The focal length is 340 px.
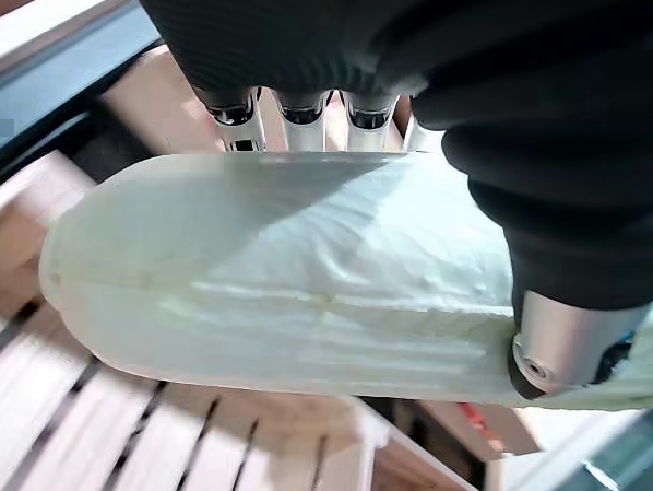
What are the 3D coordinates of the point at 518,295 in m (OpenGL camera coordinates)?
(0.047, -0.012, -0.082)

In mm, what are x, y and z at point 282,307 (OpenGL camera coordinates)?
(-12, -17, -93)

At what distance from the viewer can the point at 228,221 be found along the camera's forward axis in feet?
0.349

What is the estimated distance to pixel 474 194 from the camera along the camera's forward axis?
0.074 metres

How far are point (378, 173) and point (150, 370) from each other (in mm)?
101

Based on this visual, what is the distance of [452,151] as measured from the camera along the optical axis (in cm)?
6.7

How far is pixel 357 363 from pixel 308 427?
45.5 centimetres

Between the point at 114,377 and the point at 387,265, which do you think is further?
the point at 114,377

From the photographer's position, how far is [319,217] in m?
0.106

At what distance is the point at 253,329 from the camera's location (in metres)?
0.103

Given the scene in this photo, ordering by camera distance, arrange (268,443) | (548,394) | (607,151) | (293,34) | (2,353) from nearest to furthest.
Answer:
1. (607,151)
2. (293,34)
3. (548,394)
4. (2,353)
5. (268,443)

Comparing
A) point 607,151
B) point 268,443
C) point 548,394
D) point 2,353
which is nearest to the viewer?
point 607,151

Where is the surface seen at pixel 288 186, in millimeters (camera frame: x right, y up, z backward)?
(-12, 19, -113)

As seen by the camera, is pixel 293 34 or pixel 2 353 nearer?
pixel 293 34

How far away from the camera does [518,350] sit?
9.3 centimetres

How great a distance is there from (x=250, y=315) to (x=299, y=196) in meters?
0.040

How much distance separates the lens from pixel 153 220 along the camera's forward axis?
0.108 meters

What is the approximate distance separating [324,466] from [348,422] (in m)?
0.061

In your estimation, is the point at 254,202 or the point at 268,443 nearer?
the point at 254,202

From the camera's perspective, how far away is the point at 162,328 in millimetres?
107

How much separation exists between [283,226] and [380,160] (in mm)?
43

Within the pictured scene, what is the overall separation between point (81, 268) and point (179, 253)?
30mm

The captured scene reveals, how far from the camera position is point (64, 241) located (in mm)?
107
